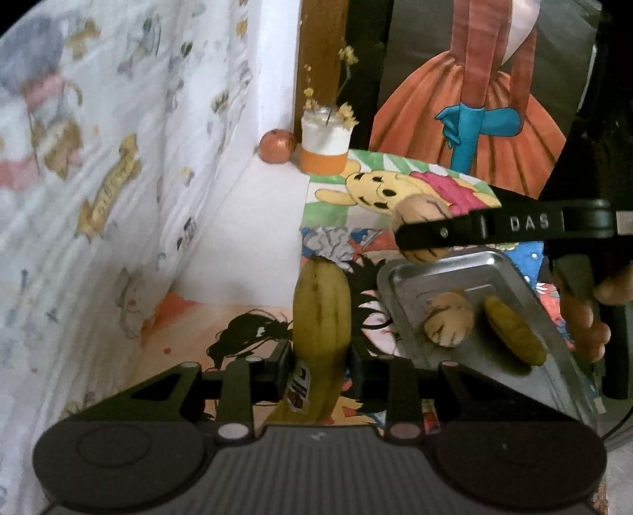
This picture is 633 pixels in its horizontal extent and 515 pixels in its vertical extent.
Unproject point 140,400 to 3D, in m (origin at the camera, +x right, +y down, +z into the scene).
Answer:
(-0.049, 0.034, 0.064)

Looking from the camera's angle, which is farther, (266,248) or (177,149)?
(266,248)

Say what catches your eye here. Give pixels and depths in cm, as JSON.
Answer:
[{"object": "banana", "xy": [321, 305], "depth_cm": 12.8}, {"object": "metal tray", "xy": [510, 277], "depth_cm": 32.2}, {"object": "yellow-green fruit", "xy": [514, 333], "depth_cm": 24.3}]

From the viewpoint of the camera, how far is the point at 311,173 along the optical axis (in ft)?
1.51

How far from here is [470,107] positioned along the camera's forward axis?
588 mm

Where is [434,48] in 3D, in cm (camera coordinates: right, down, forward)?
(27.2, -53.2, 49.8)

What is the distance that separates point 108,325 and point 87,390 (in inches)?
1.73

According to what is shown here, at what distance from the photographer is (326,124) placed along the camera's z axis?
393 millimetres

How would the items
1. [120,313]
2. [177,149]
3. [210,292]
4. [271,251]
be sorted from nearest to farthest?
[120,313] → [177,149] → [210,292] → [271,251]

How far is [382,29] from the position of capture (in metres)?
0.49

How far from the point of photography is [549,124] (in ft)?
1.82

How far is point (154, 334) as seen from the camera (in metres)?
0.23

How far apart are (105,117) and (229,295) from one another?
20.7cm

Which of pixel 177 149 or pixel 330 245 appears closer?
pixel 177 149

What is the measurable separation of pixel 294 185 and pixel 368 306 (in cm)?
24.1

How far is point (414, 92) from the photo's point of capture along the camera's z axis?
0.59m

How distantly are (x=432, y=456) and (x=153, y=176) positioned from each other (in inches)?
8.36

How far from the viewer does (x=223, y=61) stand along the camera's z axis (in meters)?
0.22
